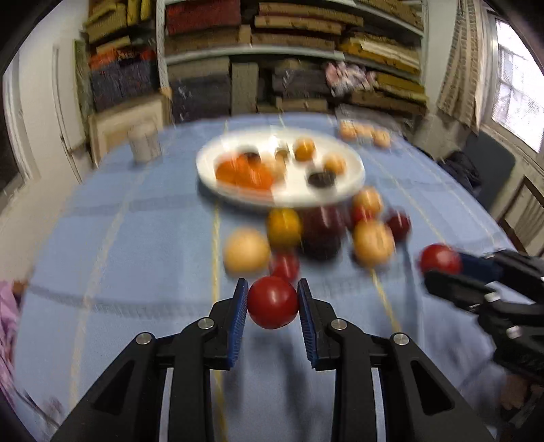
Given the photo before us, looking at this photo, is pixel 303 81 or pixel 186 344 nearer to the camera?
pixel 186 344

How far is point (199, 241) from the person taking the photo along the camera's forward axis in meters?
0.219

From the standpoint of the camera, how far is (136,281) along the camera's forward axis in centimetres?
17.8

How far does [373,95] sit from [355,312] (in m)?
1.446

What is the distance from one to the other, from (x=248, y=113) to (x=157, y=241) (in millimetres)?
1278

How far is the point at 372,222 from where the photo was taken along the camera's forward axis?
206mm

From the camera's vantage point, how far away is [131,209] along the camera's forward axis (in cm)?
25.8

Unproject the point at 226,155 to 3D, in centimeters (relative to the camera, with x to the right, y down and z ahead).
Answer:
(-8.1, -13.1, 33.8)

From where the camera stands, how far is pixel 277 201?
210 millimetres

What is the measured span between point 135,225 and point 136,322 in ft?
0.454

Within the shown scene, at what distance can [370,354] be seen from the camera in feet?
0.198

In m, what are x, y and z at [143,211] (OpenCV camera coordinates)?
(-0.184, -0.029, 0.256)

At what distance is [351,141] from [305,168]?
0.224 m

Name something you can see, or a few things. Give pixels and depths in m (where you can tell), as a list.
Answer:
- small red fruit [273,302]: 0.104 m
- white plate [282,196]
- pale cup [143,141]: 0.326 m

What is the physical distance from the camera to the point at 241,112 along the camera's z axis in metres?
1.208

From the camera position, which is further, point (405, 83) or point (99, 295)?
point (405, 83)

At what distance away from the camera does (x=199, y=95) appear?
1.059 meters
